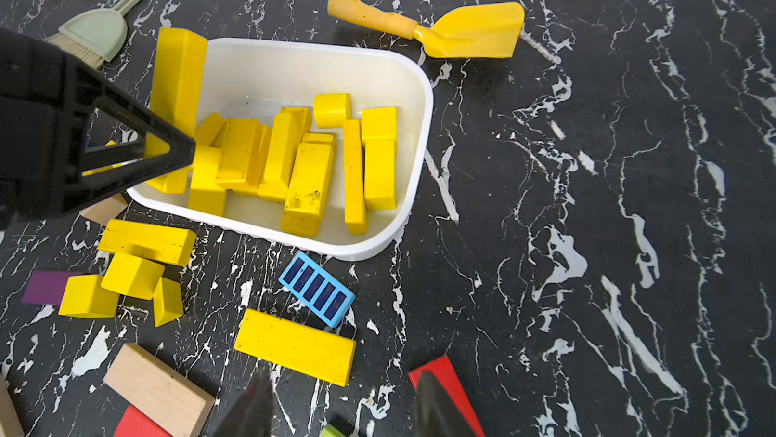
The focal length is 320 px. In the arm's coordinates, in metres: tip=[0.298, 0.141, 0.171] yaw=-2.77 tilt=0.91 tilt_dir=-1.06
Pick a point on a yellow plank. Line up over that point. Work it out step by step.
Yellow plank: at (180, 46)
Spot straight below the gripper: (385, 375)
Gap right in the image: about -0.103 m
Gap up in the image: about 0.166 m
Image right, in the arm's axes = (cos(yaw), sin(yaw)) = (cos(-2.77), sin(-2.77)) = (-0.932, -0.363)
Image up, in the arm's axes = (-sin(yaw), cos(yaw)) = (0.363, -0.932)
Move = gap right * image right + gap up * image up = -0.103 * (-0.932, -0.363) + 0.166 * (0.363, -0.932) = (0.156, -0.117) m
Goal = tip + move = (0.298, 0.141) + (0.156, -0.117) = (0.454, 0.024) m
Distance to move = sqrt(0.156^2 + (-0.117)^2) = 0.195 m
Lined up before the move (within 0.02 m)? 0.195 >= 0.02, so no
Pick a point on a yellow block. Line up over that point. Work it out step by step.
Yellow block: at (292, 345)
Spot straight below the gripper: (385, 375)
Gap right in the image: about -0.068 m
Gap up in the image: about 0.019 m
Image right, in the arm's axes = (cos(yaw), sin(yaw)) = (cos(-2.77), sin(-2.77)) = (-0.932, -0.363)
Image up, in the arm's axes = (-sin(yaw), cos(yaw)) = (0.363, -0.932)
Move = gap right * image right + gap up * image up = -0.068 * (-0.932, -0.363) + 0.019 * (0.363, -0.932) = (0.070, 0.007) m
Goal = tip + move = (0.298, 0.141) + (0.070, 0.007) = (0.368, 0.148) m
Distance to move = sqrt(0.070^2 + 0.007^2) = 0.070 m
Lined up before the move (within 0.02 m)? 0.070 >= 0.02, so no
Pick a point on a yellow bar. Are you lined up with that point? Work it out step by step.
Yellow bar: at (163, 244)
Spot straight below the gripper: (385, 375)
Gap right in the image: about -0.194 m
Gap up in the image: about 0.098 m
Image right, in the arm's axes = (cos(yaw), sin(yaw)) = (cos(-2.77), sin(-2.77)) = (-0.932, -0.363)
Image up, in the arm's axes = (-sin(yaw), cos(yaw)) = (0.363, -0.932)
Move = gap right * image right + gap up * image up = -0.194 * (-0.932, -0.363) + 0.098 * (0.363, -0.932) = (0.216, -0.021) m
Goal = tip + move = (0.298, 0.141) + (0.216, -0.021) = (0.514, 0.120) m
Distance to move = sqrt(0.216^2 + (-0.021)^2) = 0.217 m
Lined up (within 0.02 m)? 0.217 >= 0.02, so no
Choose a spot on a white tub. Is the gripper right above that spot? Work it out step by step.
White tub: at (260, 75)
Spot straight below the gripper: (385, 375)
Gap right in the image: about -0.110 m
Gap up in the image: about 0.251 m
Image right, in the arm's axes = (cos(yaw), sin(yaw)) = (cos(-2.77), sin(-2.77)) = (-0.932, -0.363)
Image up, in the arm's axes = (-sin(yaw), cos(yaw)) = (0.363, -0.932)
Move = gap right * image right + gap up * image up = -0.110 * (-0.932, -0.363) + 0.251 * (0.363, -0.932) = (0.194, -0.194) m
Goal = tip + move = (0.298, 0.141) + (0.194, -0.194) = (0.492, -0.053) m
Distance to move = sqrt(0.194^2 + (-0.194)^2) = 0.274 m
Lined up (within 0.02 m)? 0.274 >= 0.02, so no
